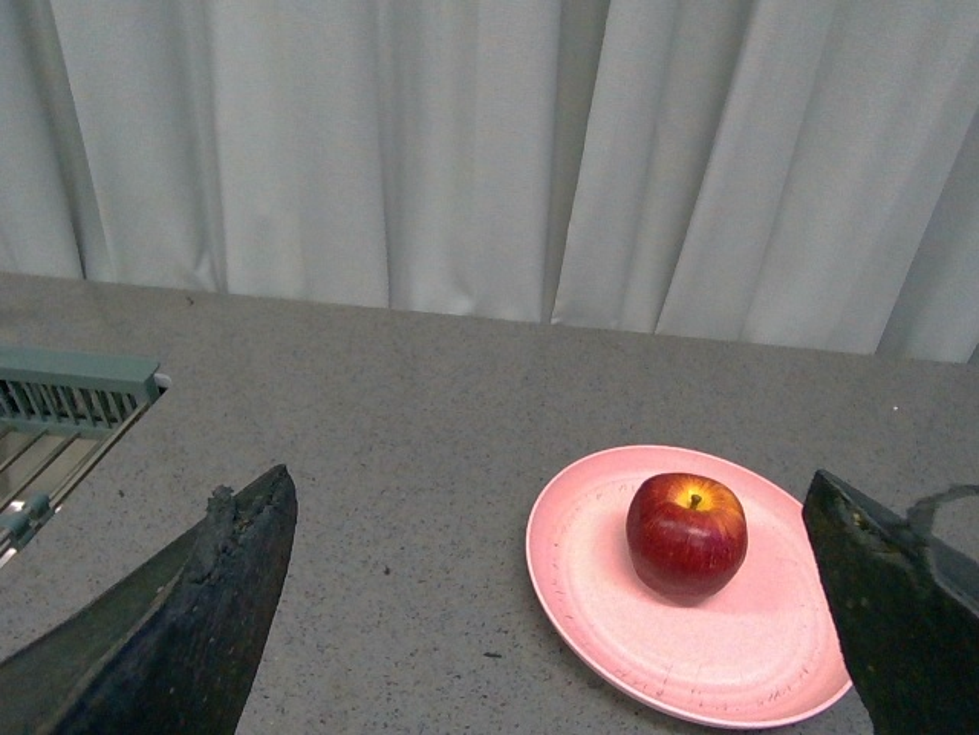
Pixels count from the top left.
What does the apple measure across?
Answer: approx. 7.4 centimeters
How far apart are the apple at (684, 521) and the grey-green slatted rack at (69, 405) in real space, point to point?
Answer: approx. 59.5 centimeters
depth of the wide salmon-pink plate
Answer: approx. 37.9 centimeters
